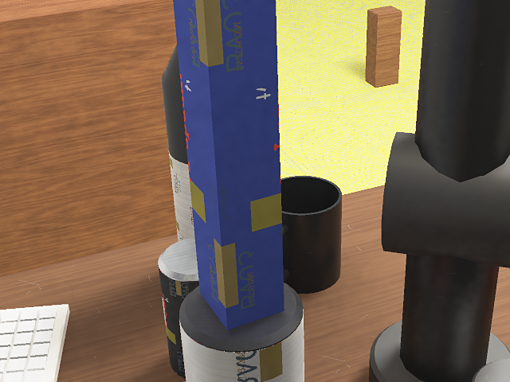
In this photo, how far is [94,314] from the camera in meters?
0.822

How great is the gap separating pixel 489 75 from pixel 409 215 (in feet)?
0.382

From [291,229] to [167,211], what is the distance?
1488 millimetres

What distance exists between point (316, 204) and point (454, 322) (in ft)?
0.910

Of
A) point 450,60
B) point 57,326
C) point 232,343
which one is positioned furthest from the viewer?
point 57,326

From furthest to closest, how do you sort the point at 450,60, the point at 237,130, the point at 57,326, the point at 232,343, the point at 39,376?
the point at 57,326, the point at 39,376, the point at 450,60, the point at 232,343, the point at 237,130

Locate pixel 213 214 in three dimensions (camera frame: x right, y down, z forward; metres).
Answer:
(-0.022, 0.012, 0.413)

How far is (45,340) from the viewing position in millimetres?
762

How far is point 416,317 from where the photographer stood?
2.117 feet

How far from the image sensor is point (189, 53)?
385 millimetres

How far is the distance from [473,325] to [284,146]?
94.78 inches

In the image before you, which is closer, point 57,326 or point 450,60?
point 450,60

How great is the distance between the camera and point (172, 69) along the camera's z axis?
0.746 m

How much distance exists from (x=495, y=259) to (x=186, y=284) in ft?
0.831

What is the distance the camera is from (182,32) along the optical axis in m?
0.386

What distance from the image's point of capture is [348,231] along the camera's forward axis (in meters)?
0.942

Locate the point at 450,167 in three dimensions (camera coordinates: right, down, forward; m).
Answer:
(0.142, -0.017, 0.567)

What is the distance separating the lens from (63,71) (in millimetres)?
1963

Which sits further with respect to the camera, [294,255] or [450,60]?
[294,255]

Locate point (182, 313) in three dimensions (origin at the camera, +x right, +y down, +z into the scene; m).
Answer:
(-0.043, 0.072, 0.463)

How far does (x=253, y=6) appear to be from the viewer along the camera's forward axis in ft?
1.191

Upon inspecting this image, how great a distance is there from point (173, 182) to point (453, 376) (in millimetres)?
337

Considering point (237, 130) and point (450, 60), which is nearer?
point (237, 130)
